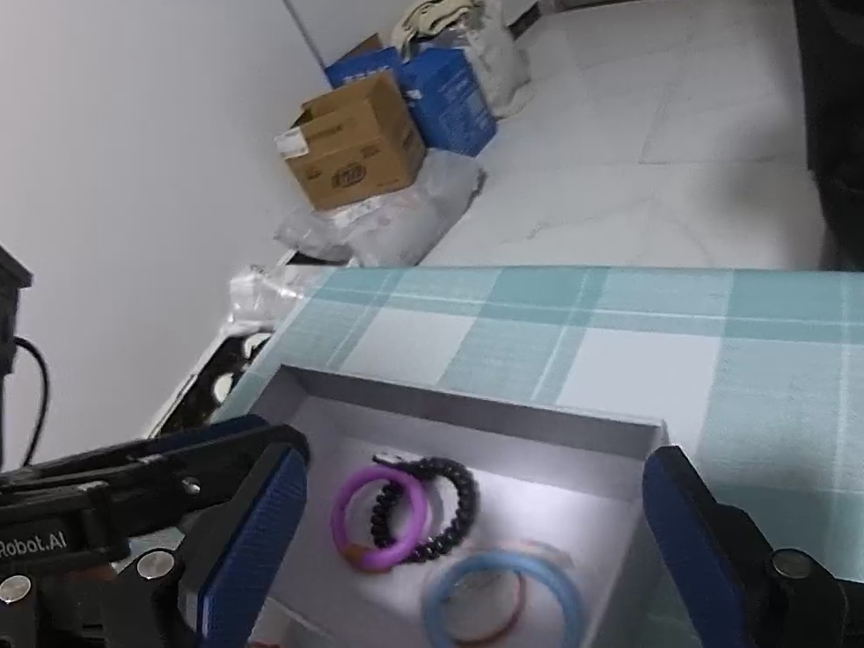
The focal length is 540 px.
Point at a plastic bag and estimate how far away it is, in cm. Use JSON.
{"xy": [387, 230], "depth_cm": 109.2}
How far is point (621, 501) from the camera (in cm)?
19.9
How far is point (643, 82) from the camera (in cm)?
142.6
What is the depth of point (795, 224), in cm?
83.2
